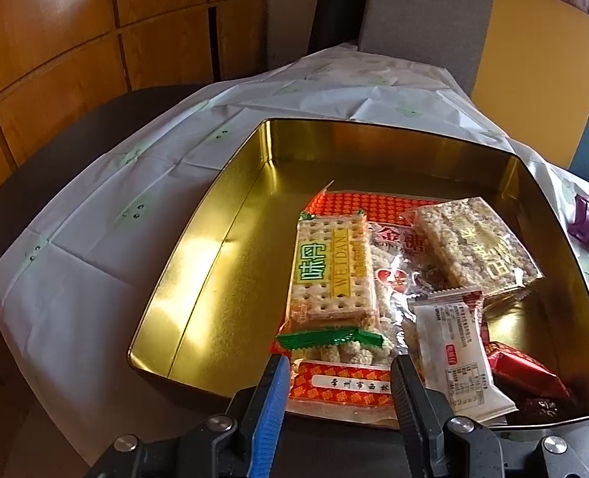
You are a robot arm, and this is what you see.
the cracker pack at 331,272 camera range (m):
0.19
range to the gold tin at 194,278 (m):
0.22
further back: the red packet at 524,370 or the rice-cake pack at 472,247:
rice-cake pack
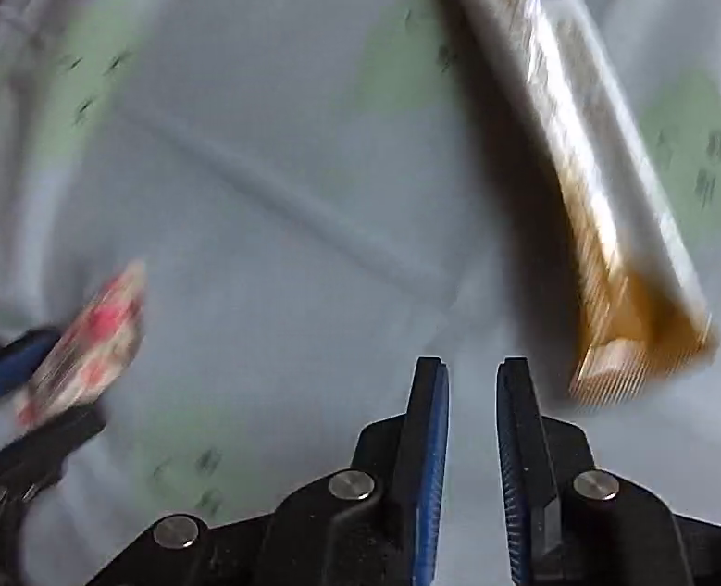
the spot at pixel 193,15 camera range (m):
0.19
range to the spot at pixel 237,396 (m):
0.17
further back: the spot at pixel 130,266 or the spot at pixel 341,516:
spot at pixel 130,266
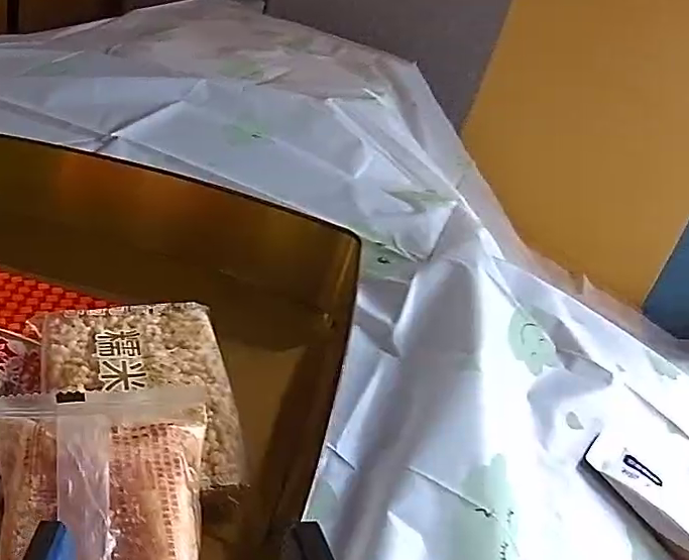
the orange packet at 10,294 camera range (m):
0.27
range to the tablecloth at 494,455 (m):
0.28
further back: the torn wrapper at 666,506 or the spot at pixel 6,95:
spot at pixel 6,95
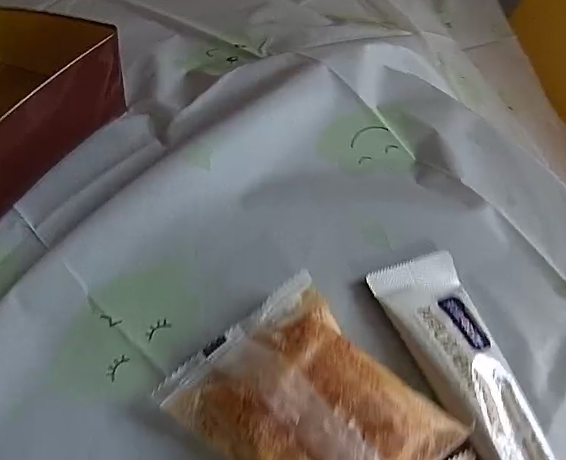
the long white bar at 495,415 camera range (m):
0.15
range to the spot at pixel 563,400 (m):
0.17
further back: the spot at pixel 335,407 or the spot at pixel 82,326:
spot at pixel 82,326
